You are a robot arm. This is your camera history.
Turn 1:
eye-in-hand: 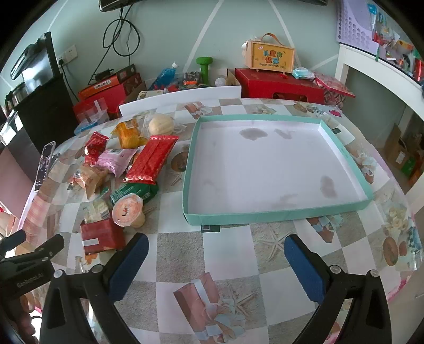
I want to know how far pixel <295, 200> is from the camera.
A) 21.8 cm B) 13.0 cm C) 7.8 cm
A
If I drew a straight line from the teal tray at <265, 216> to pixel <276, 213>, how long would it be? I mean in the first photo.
1.4 cm
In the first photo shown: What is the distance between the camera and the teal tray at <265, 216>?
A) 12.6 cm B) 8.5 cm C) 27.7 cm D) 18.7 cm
D
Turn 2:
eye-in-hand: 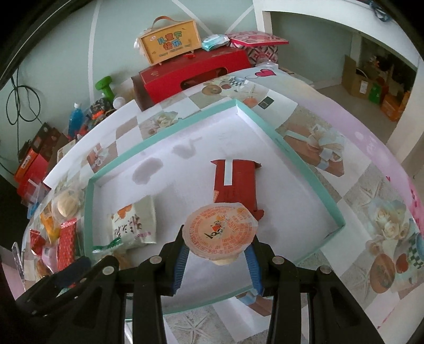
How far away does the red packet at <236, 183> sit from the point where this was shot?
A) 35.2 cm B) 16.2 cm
B
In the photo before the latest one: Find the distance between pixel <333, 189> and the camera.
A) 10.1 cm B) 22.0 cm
B
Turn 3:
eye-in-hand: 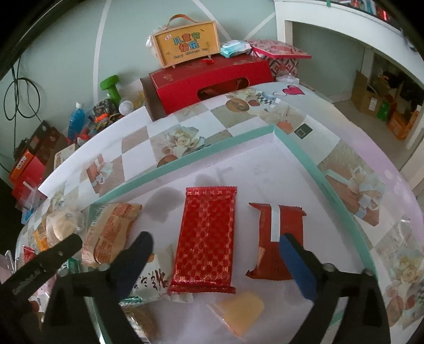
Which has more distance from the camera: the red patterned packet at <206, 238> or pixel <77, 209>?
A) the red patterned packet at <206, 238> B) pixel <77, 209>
B
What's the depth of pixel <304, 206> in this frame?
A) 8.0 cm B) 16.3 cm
B
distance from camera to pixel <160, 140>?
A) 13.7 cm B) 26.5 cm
B
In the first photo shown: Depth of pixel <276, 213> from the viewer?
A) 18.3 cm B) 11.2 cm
A
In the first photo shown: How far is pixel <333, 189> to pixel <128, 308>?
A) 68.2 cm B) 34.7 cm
B
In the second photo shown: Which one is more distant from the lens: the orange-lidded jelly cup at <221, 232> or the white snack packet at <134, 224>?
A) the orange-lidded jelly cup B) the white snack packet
B
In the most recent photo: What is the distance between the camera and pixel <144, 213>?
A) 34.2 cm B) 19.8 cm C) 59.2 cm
B
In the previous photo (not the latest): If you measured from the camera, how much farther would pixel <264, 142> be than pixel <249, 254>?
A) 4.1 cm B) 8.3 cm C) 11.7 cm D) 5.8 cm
C
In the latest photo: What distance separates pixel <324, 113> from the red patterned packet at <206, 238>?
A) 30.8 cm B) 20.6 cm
A
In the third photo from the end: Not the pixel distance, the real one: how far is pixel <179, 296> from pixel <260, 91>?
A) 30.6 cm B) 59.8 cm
B
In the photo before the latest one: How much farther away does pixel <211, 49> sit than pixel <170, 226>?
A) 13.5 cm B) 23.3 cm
B
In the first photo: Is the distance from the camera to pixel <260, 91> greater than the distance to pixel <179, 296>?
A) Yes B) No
A
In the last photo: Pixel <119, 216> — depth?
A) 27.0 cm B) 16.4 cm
B
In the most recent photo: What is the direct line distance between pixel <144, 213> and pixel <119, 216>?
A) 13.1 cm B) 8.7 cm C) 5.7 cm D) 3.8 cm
D
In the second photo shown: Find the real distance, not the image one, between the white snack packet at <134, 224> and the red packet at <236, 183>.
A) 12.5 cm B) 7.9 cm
A
